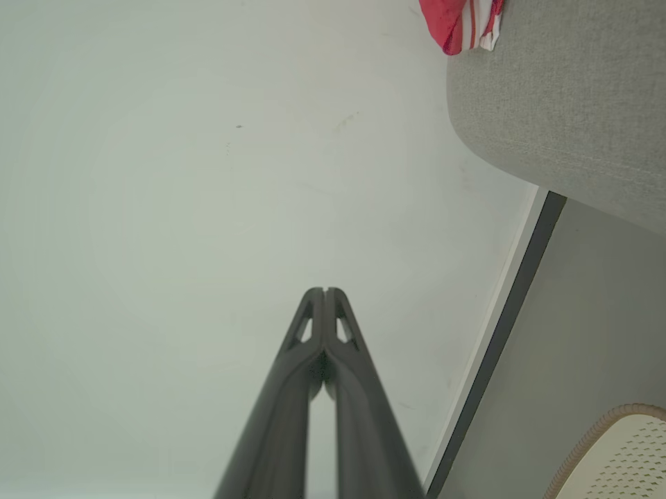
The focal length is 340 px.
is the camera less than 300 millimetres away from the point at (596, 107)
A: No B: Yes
B
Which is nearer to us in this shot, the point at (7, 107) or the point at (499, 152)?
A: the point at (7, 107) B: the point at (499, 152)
B
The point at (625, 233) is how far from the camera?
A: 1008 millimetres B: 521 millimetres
B
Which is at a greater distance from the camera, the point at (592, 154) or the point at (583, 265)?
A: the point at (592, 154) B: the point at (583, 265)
B
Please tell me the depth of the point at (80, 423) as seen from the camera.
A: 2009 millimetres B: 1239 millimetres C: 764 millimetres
C
